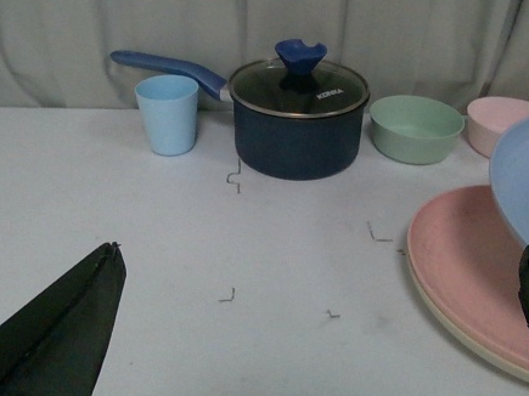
<question>In a 1x2 grid whose cells are indexed by decreasing x, which cell contains the light blue cup, column 1 or column 0?</question>
<answer>column 1</answer>
<question>Which side of the image centre has room free of the light blue cup, left or right?</question>
<answer>right</answer>
